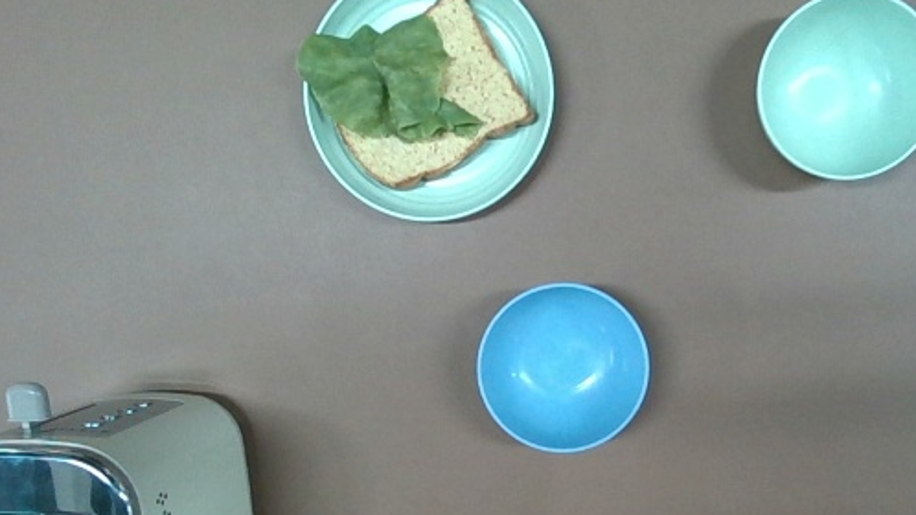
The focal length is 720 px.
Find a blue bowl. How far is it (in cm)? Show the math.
Position in the image: (563, 366)
Edge pixels: (479, 367), (648, 367)
Apparent span = 648 - 479 = 169 px
Physical span: about 13.8 cm
Distance = focal length * physical span / apparent span = 720 * 13.8 / 169 = 58.8 cm
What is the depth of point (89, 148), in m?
0.60
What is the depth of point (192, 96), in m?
0.59
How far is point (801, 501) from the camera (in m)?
0.62
